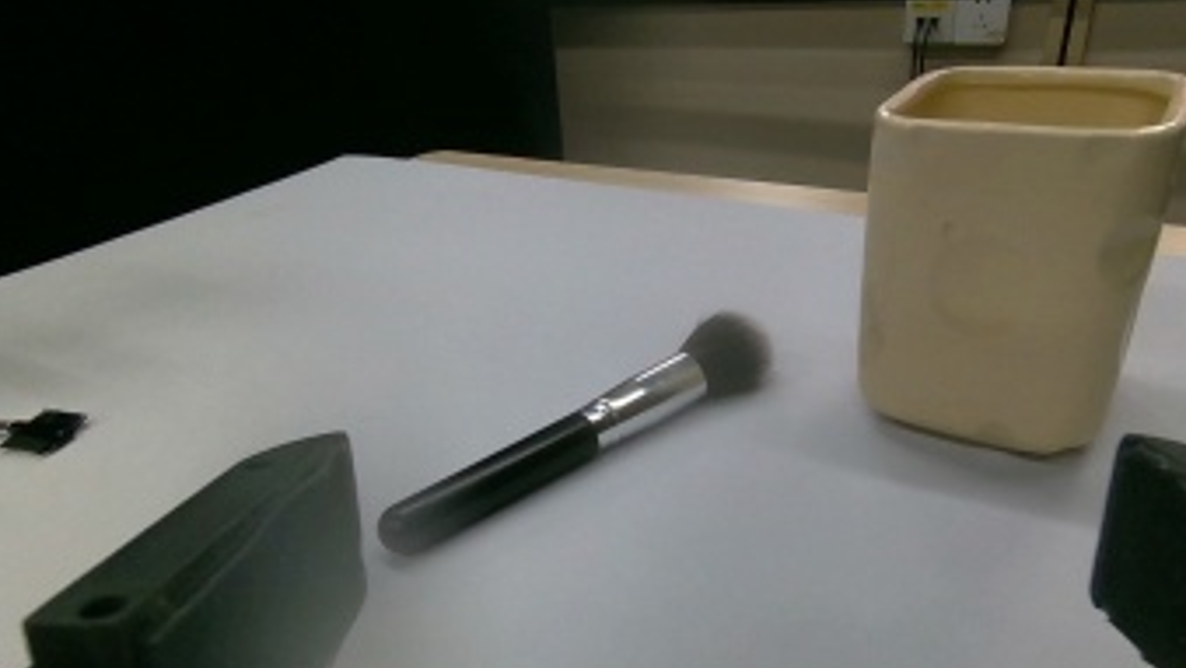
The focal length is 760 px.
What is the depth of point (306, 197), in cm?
59.7
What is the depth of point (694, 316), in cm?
36.4
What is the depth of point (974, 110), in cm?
27.2
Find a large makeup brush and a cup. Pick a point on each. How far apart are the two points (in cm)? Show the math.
Large makeup brush: at (715, 365), depth ≈ 29.6 cm
Cup: at (1026, 155), depth ≈ 20.3 cm
Offset in the image plane ≈ 9.2 cm
Depth offset = 29.6 - 20.3 = 9.3 cm
Total distance = √(offset in the image plane² + depth offset²) = √(9.2² + 9.3²) = 13.1 cm
